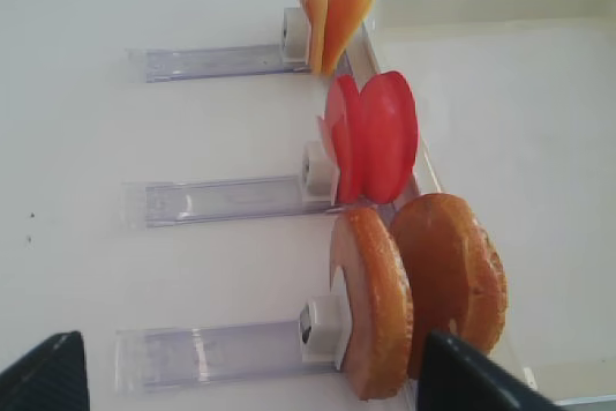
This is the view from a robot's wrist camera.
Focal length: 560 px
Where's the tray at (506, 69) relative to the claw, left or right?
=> right
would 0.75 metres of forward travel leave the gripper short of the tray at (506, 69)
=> Nope.
